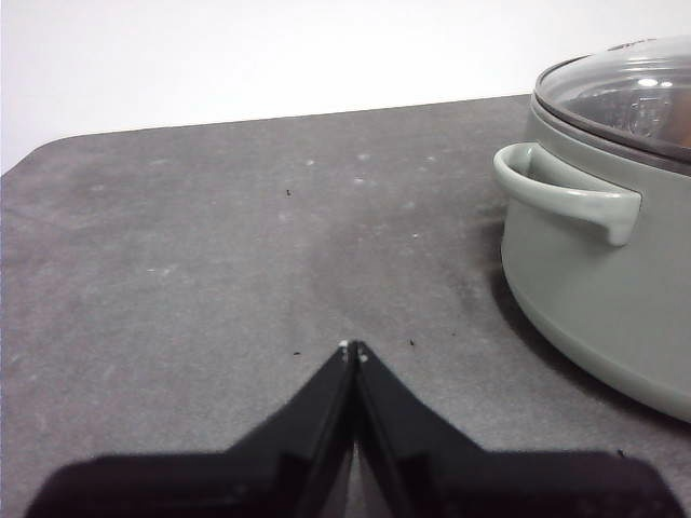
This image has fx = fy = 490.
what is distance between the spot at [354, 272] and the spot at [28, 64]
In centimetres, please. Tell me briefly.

Around 58.9 cm, point to point.

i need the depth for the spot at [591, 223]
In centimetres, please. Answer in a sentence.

It's about 22.4 cm away.

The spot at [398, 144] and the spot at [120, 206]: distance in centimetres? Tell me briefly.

Around 33.1 cm.

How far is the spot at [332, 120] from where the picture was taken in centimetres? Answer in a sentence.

I'd estimate 72.2 cm.

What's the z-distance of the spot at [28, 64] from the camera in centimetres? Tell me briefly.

Close to 66.2 cm.

